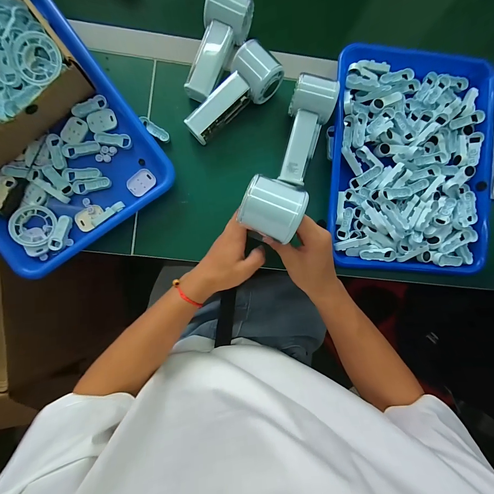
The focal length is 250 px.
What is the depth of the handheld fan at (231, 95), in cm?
36.2
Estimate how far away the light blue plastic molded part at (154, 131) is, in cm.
37.9
